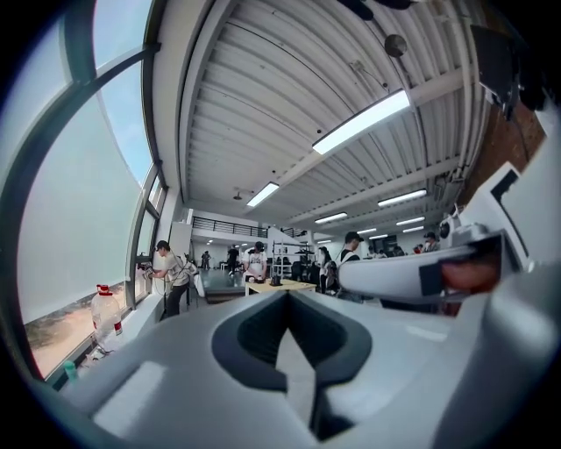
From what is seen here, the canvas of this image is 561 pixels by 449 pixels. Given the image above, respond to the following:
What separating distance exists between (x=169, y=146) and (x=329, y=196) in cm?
350.7

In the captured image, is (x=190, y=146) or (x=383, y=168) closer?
(x=190, y=146)

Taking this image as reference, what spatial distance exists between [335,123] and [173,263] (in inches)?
115.81

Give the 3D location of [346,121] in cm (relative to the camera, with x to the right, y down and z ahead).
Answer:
(64.5, -105.2, 107.7)

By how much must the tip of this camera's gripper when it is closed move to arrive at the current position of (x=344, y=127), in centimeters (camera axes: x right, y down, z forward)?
(63.5, -106.8, 102.3)

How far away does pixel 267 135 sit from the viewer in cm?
165.0

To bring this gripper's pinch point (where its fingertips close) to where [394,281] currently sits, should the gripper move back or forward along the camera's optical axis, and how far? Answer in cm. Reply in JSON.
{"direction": "back", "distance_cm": 3.8}

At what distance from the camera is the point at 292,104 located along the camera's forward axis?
1.206m

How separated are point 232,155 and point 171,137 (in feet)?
3.260

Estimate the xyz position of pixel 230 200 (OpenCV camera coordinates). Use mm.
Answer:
(-1547, -703, 3680)

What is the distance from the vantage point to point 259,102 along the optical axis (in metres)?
1.167

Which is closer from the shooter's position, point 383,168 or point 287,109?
point 287,109

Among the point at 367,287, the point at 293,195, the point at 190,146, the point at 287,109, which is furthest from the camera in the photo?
the point at 293,195

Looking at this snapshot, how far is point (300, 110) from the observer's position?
4.199ft

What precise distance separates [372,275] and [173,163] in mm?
2575

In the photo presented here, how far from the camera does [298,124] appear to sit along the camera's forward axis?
1.475m

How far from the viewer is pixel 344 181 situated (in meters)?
2.739

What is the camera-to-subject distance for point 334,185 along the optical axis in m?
2.898

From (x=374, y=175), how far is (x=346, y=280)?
3.165m

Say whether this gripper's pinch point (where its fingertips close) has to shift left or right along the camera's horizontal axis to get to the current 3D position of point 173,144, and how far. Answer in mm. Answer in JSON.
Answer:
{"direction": "left", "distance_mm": 1431}

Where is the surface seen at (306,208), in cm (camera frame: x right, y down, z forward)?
(74.9, -52.7, 424.9)

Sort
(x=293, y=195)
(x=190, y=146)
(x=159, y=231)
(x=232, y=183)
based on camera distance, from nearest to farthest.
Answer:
(x=190, y=146), (x=159, y=231), (x=232, y=183), (x=293, y=195)

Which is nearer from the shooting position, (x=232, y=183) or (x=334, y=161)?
(x=334, y=161)

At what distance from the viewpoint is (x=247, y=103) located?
1.168m

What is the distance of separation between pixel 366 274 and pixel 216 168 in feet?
9.280

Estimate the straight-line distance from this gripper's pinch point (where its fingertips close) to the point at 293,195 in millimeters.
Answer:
3418

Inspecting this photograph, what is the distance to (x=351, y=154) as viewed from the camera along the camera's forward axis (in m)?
1.931
